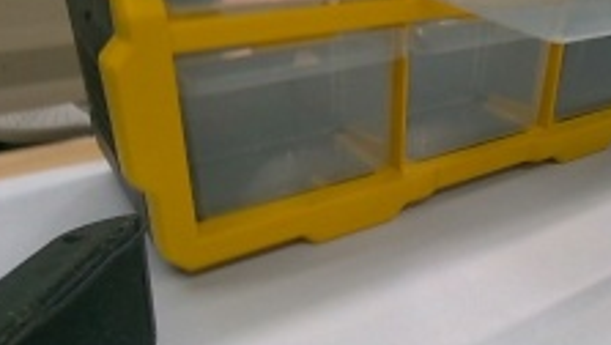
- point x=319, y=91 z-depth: 29.1 cm
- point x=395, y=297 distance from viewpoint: 27.0 cm
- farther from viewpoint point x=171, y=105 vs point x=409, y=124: point x=409, y=124
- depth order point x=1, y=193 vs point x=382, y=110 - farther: point x=1, y=193
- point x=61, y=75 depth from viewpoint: 137.4 cm
